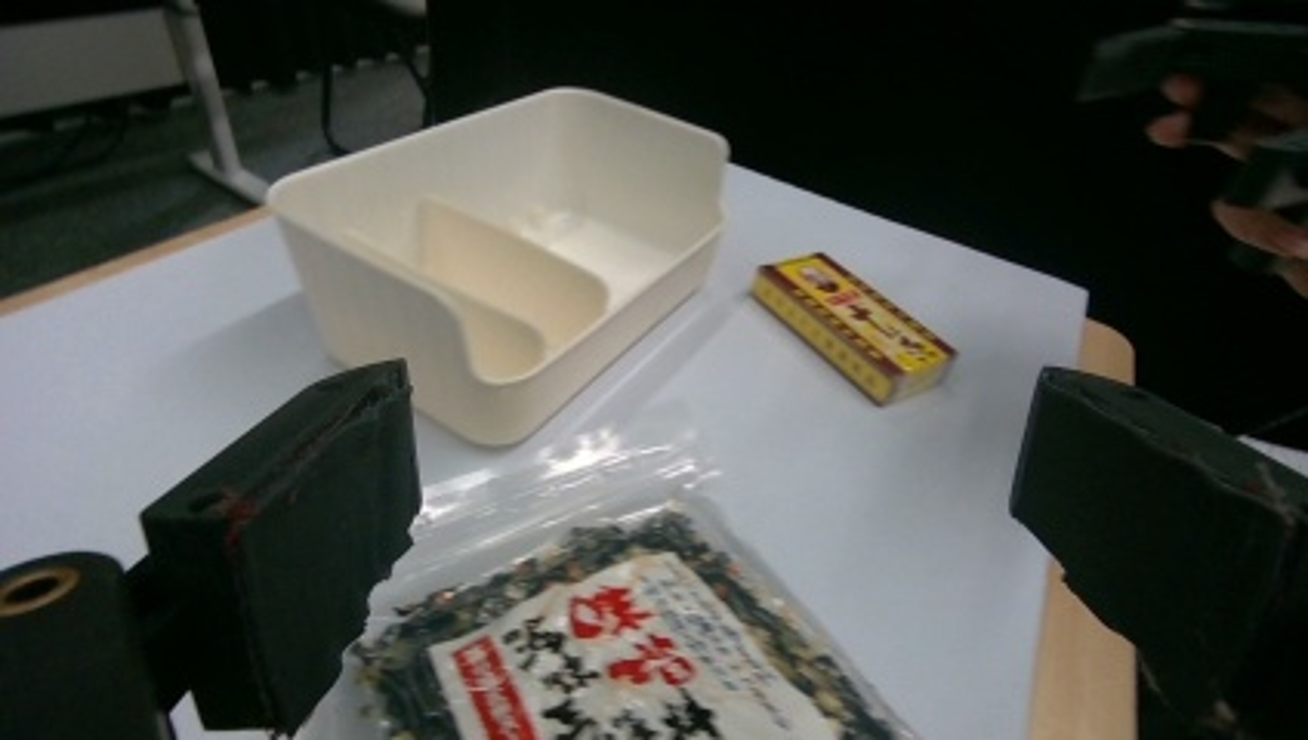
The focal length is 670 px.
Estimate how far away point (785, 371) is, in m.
0.393
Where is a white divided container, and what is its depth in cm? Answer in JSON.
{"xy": [501, 238], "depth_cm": 35.0}
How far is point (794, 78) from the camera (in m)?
0.986
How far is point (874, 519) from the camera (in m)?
0.317
